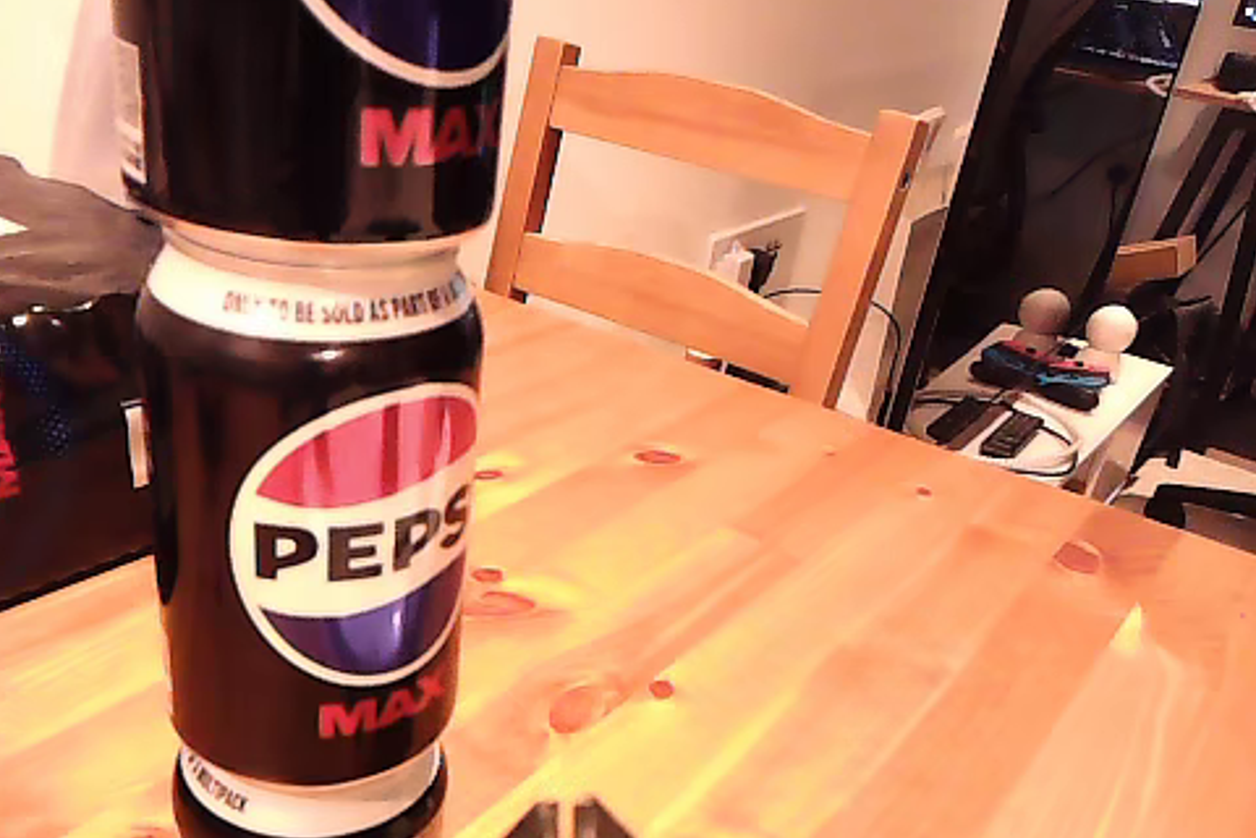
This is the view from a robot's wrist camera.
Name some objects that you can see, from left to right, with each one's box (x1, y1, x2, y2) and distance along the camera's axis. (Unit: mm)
- black pepsi can: [136, 241, 481, 786], 203 mm
- wooden chair: [487, 37, 937, 406], 886 mm
- white wall socket: [706, 207, 806, 291], 1683 mm
- white side table: [905, 325, 1172, 500], 1782 mm
- black remote control: [926, 395, 1002, 450], 1718 mm
- black remote control: [979, 409, 1041, 458], 1717 mm
- white ball: [1018, 288, 1070, 335], 1998 mm
- white ball: [1086, 304, 1138, 354], 1933 mm

